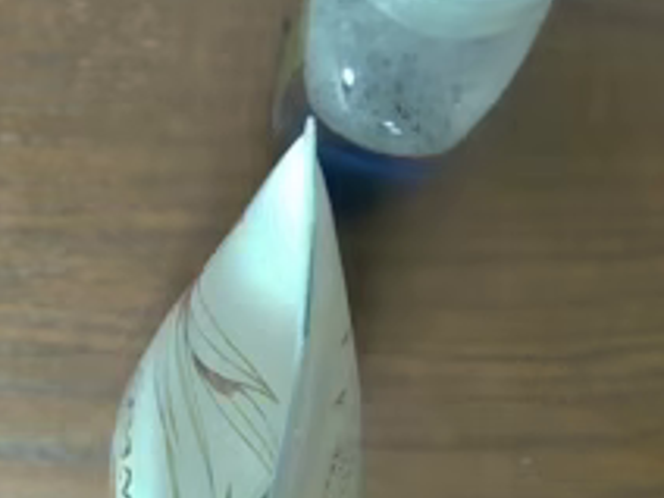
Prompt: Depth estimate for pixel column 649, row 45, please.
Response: 30.8 cm

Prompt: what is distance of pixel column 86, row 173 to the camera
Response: 28.0 cm

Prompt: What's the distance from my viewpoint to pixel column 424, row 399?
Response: 28.8 cm

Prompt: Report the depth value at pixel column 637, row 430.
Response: 29.6 cm

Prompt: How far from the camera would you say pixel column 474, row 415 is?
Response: 28.9 cm

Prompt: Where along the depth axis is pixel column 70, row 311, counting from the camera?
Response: 27.6 cm

